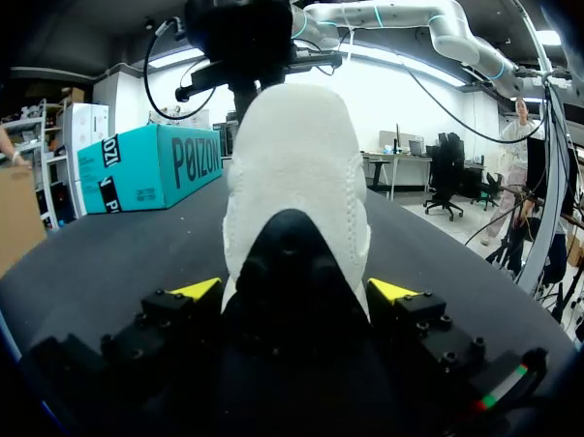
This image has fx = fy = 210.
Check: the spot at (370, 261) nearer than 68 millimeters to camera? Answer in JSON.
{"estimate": false}

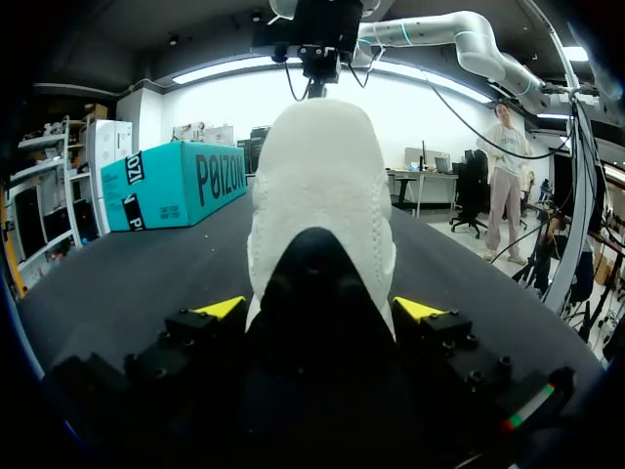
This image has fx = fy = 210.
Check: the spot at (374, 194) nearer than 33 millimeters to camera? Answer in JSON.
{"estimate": false}

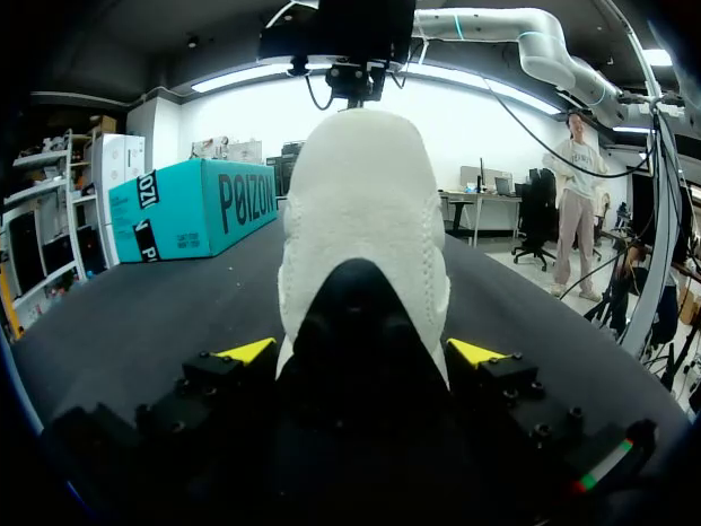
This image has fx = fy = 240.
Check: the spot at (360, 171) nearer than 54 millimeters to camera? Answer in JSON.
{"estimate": false}

